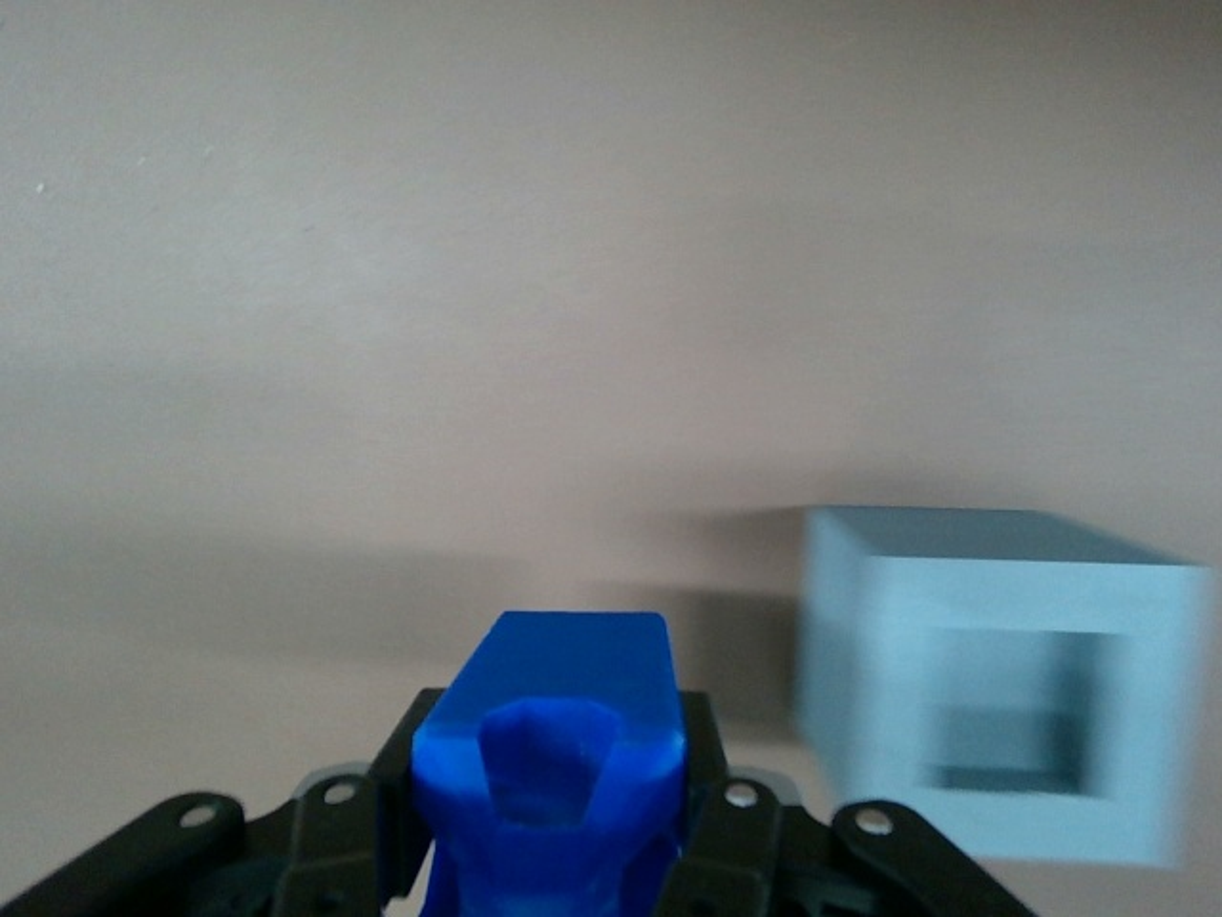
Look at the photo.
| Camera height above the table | 282 millimetres |
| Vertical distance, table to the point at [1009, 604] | 78 millimetres |
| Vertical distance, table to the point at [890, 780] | 76 millimetres |
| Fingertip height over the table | 134 millimetres |
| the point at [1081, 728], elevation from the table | 71 millimetres |
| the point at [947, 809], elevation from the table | 76 millimetres |
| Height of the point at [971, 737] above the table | 65 millimetres |
